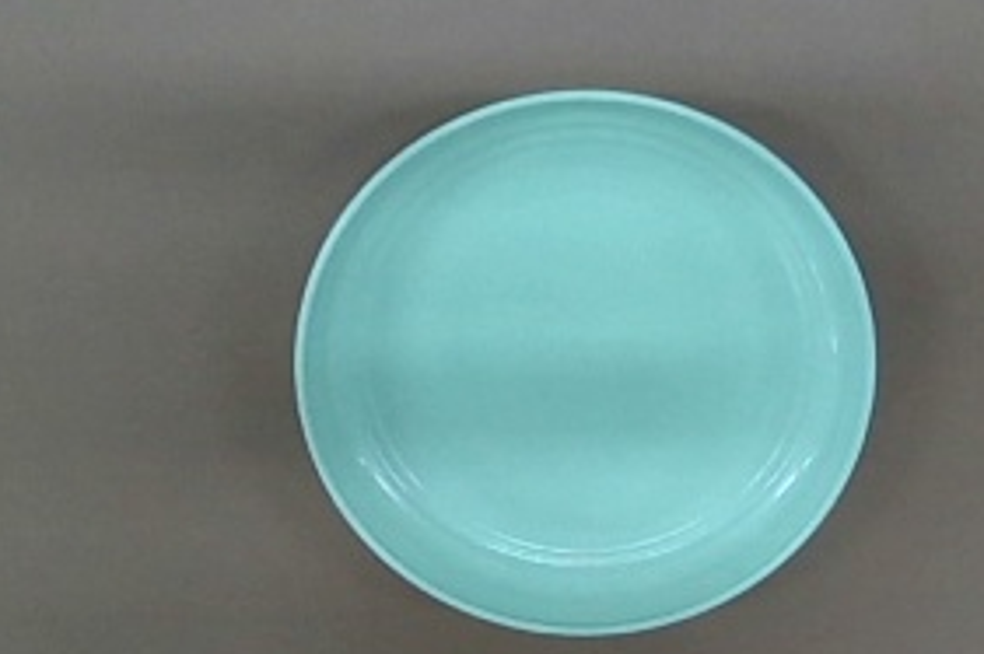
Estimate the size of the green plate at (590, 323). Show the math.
Actual size ≈ 19.7 cm
Edges: (295, 363), (873, 363)
Size in pixels = 873 − 295 = 578 px
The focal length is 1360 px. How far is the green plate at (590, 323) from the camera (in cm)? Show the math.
Distance = focal length × actual size ÷ size in pixels = 1360 × 19.7 ÷ 578 = 46.4 cm
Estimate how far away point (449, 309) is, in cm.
48.0
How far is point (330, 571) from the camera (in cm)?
51.1
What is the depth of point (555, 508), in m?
0.50
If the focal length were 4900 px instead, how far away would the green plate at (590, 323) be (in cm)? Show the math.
Distance = focal length × actual size ÷ size in pixels = 4900 × 19.7 ÷ 578 = 167.0 cm
